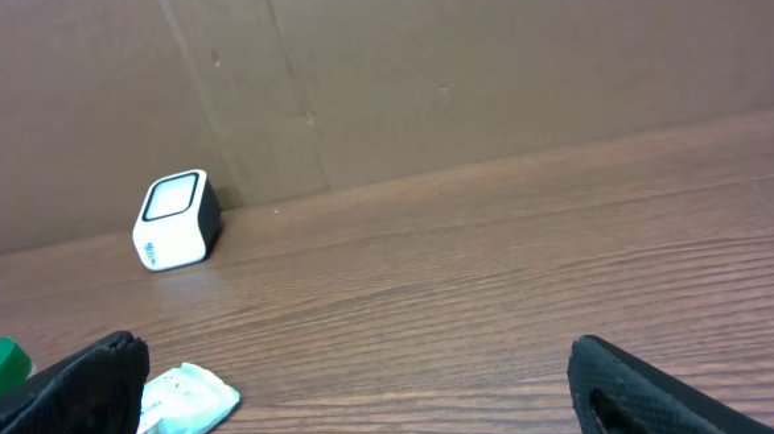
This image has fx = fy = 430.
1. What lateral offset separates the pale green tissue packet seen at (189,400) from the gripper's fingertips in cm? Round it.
13 left
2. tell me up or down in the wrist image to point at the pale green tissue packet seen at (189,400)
down
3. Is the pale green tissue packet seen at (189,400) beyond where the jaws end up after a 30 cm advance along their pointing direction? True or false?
False.
